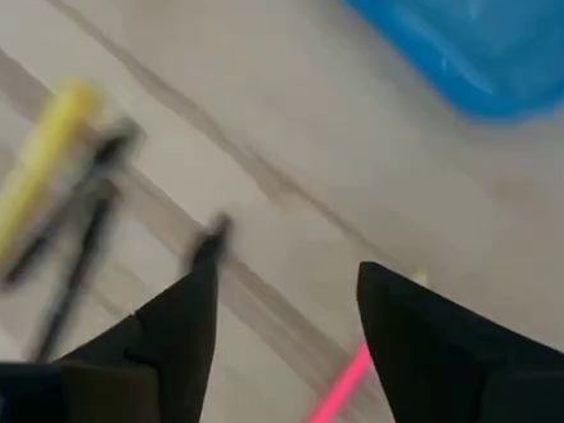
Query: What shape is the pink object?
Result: Long, thin and straight
Query: How far does the spot at pixel [473, 116] lie from the point of view of this shot? Use mm.
Result: Estimated at 184 millimetres.
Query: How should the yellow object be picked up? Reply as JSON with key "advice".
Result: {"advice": "Grip it gently across its middle, with the jaws either side of its narrow width"}
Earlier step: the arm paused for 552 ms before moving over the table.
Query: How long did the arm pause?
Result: 552 ms
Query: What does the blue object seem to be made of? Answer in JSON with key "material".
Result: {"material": "plastic"}
